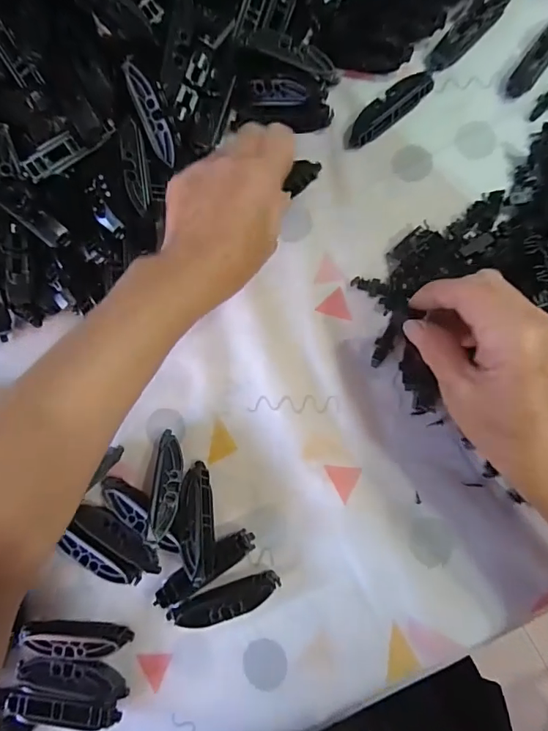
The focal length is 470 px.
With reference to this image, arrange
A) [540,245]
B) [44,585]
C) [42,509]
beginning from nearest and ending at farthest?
[42,509] → [540,245] → [44,585]

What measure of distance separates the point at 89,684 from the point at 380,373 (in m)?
0.30

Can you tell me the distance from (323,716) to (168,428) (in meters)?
0.23

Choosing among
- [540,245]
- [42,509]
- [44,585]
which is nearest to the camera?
[42,509]

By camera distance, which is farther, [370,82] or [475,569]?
[370,82]

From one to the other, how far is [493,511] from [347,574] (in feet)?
0.36

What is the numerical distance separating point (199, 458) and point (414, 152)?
0.29 meters

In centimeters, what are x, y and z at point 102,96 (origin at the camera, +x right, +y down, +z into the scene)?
(-12.4, -19.5, 34.3)

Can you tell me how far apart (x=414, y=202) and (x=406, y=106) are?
3.08 inches

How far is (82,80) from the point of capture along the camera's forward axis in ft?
1.09

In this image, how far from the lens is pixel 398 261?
0.36 metres

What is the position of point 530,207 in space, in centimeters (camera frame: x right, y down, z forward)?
(18.7, -11.5, 34.6)

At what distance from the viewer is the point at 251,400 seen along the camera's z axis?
0.36 meters

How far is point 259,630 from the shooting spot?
336mm

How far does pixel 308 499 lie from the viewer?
0.34 m

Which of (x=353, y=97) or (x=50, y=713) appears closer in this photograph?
(x=50, y=713)

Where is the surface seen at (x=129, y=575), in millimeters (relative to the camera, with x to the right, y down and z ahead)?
(-104, 150, 339)

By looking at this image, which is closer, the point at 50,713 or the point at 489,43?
the point at 50,713

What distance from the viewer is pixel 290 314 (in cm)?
36.7

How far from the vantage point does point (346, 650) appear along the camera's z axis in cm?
32.5

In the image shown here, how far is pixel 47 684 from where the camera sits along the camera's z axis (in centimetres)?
33.2

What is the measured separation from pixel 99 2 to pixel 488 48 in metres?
0.30

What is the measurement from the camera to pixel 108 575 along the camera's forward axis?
34.0 cm
